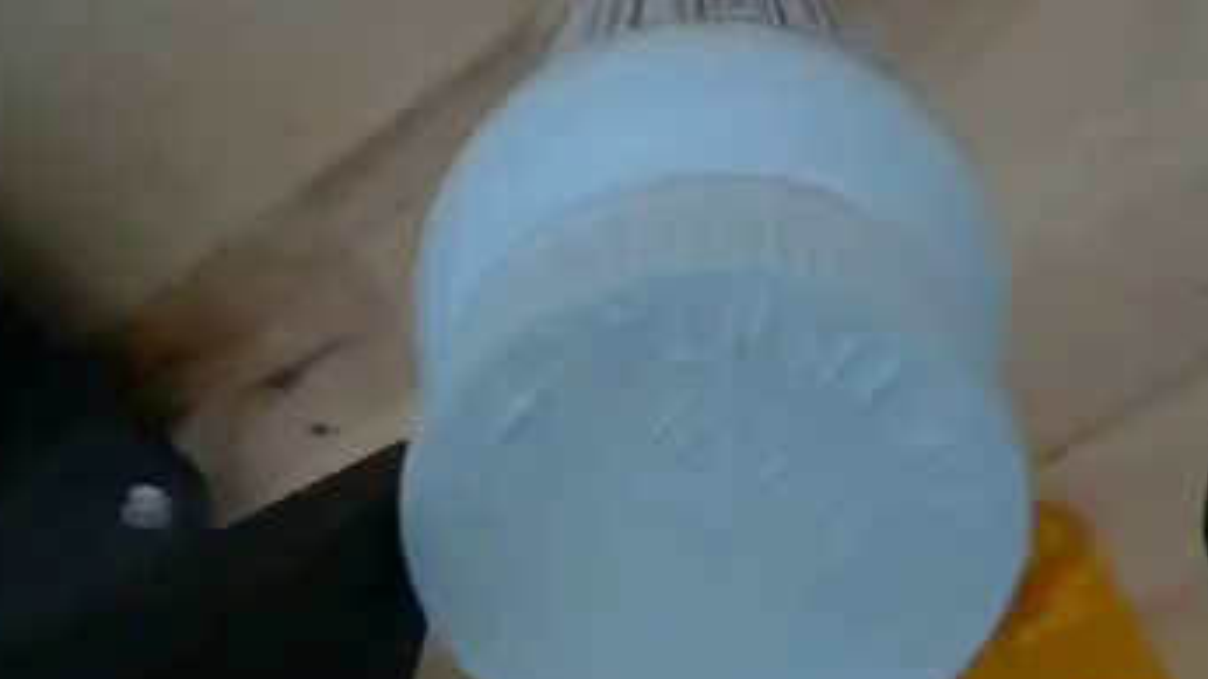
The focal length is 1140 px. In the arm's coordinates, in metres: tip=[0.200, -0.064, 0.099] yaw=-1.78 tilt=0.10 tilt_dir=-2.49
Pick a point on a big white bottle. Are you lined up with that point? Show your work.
Big white bottle: at (716, 446)
Going straight down, the gripper lands at: (843, 499)
Gap right in the image ≈ -0.013 m
Gap up in the image ≈ 0.019 m
Image right, in the arm's axes = (cos(yaw), sin(yaw)) = (cos(-1.78), sin(-1.78)) = (-0.208, -0.978)
Image up, in the arm's axes = (-sin(yaw), cos(yaw)) = (0.978, -0.208)
Move = gap right × image right + gap up × image up = -0.013 × (-0.208, -0.978) + 0.019 × (0.978, -0.208) = (0.021, 0.009) m
Goal = tip + move = (0.200, -0.064) + (0.021, 0.009) = (0.221, -0.055) m
Distance to move = √(0.021² + 0.009²) = 0.023 m
Lined up (within 0.02 m)? 0.023 ≥ 0.02, so no
